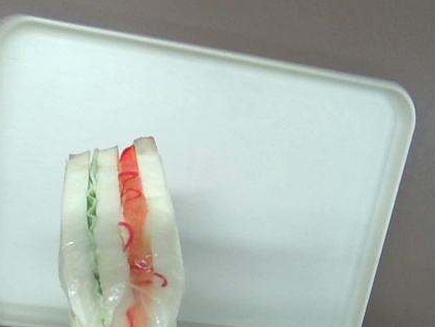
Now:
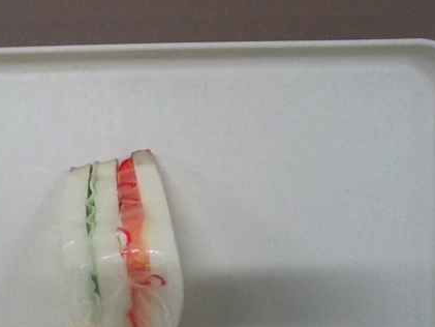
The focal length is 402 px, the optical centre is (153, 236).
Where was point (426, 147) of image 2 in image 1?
[381, 151]
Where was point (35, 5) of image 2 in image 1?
[169, 11]
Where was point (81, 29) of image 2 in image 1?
[194, 33]
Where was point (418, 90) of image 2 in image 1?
[386, 115]
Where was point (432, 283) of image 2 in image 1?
[364, 232]
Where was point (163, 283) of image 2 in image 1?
moved
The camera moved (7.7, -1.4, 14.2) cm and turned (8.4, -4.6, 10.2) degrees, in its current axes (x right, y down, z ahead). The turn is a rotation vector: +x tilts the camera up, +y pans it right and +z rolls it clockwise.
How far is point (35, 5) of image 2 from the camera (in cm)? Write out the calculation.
Same point in image 1: (169, 11)
Lens distortion: small
With the camera's turn undone = (169, 11) rotated by (-8.4, 4.6, -10.2) degrees = (167, 80)
Disparity in x = 167 − 35 = 132 px
Pixels from centre = 167 − 153 = 14 px
Depth = (focal length × move right − pixels from centre × move ahead) / disparity = (402 × 7.7 − 14 × 14.2) / 132 = (3095.4 − 198.8) / 132 = 2896.6 / 132 = 21.9 cm
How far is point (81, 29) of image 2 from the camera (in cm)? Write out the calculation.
Same point in image 1: (194, 33)
Lens distortion: small
With the camera's turn undone = (194, 33) rotated by (-8.4, 4.6, -10.2) degrees = (194, 94)
Disparity in x = 194 − 81 = 113 px
Pixels from centre = 194 − 153 = 41 px
Depth = (focal length × move right − pixels from centre × move ahead) / disparity = (402 × 7.7 − 41 × 14.2) / 113 = (3095.4 − 582.2) / 113 = 2513.2 / 113 = 22.2 cm
